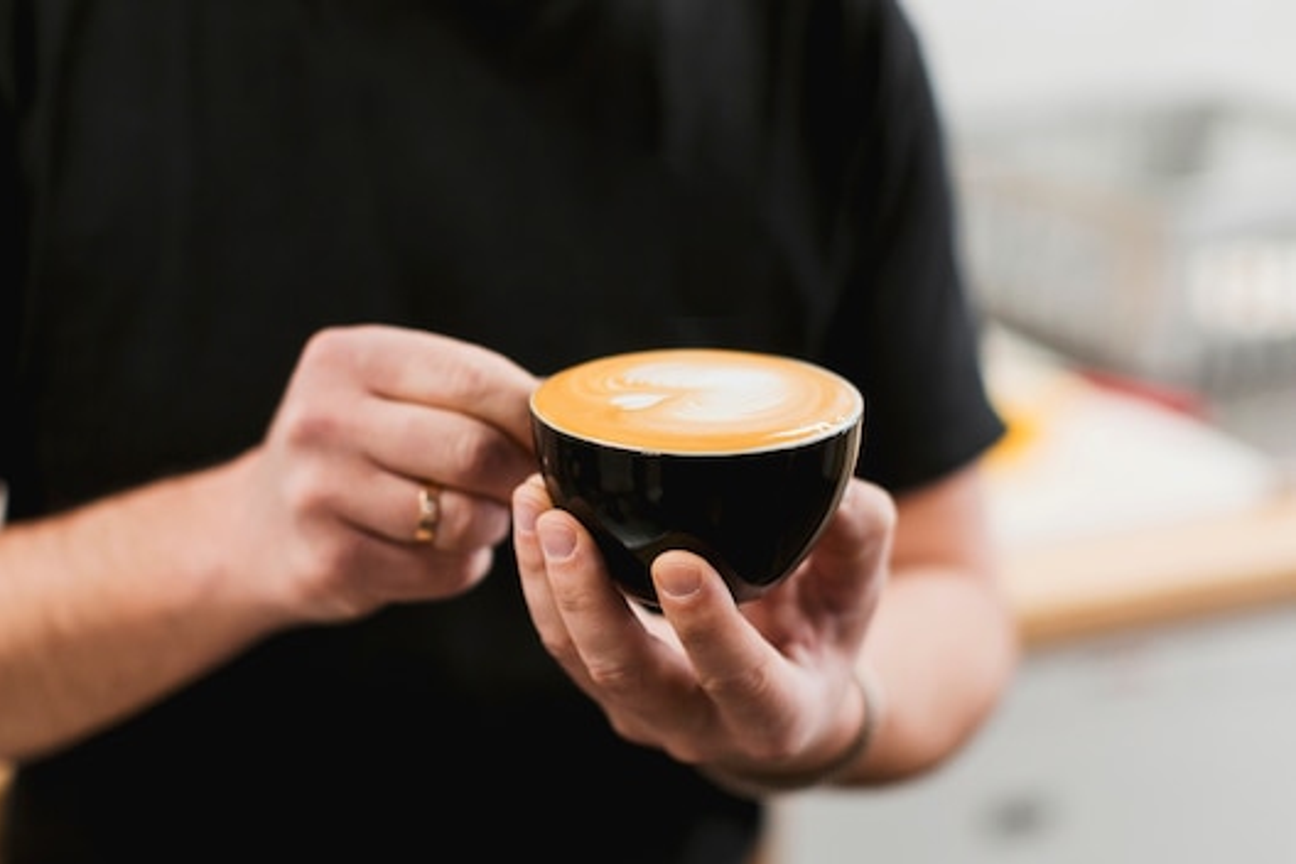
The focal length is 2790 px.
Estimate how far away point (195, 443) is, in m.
1.119
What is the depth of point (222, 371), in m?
1.119
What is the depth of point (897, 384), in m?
1.152
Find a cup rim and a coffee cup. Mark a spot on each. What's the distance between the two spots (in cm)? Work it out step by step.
Cup rim: pixel (713, 450), depth ≈ 82.7 cm
Coffee cup: pixel (698, 460), depth ≈ 82.3 cm
Offset across the image ≈ 0.6 cm
Depth offset = 82.7 - 82.3 = 0.4 cm
Distance = √(offset across the image² + depth offset²) = √(0.6² + 0.4²) = 0.7 cm
